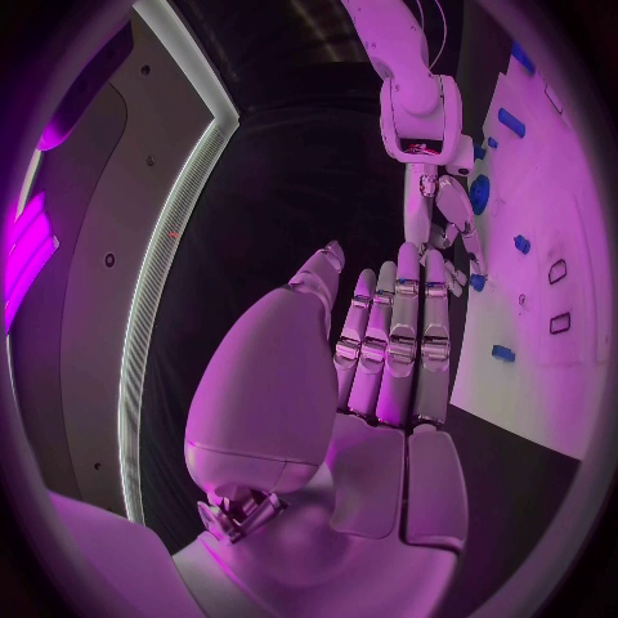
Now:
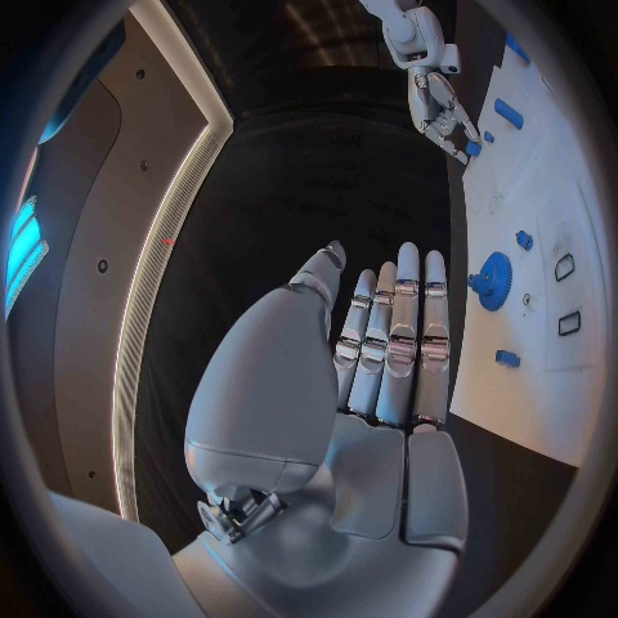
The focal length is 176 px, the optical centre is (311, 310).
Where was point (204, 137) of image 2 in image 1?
[210, 130]
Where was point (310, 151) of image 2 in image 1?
[317, 147]
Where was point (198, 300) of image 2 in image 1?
[205, 293]
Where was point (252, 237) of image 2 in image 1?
[259, 232]
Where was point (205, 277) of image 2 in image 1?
[212, 270]
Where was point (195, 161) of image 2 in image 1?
[200, 156]
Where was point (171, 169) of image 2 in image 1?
[177, 163]
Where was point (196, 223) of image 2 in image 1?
[202, 217]
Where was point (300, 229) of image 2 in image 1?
[306, 225]
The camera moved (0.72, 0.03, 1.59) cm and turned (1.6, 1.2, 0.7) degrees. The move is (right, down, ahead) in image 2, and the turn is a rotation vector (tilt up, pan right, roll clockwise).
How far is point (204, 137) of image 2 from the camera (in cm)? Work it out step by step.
Same point in image 1: (210, 130)
Lens distortion: too large to triangulate
Depth ≈ 100.4 cm
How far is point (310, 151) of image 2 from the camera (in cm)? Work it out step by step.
Same point in image 1: (317, 147)
Lens distortion: too large to triangulate
Depth ≈ 76.9 cm
